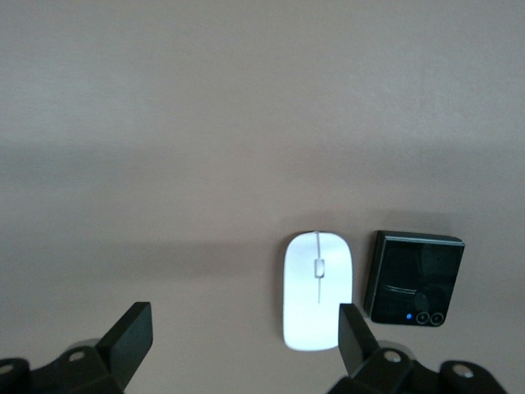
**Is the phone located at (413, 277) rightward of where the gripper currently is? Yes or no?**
Yes.

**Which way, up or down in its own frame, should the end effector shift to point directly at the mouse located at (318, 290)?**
Down.

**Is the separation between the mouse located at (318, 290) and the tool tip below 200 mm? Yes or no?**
Yes.

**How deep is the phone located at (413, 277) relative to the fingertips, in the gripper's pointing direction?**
0.111 m.

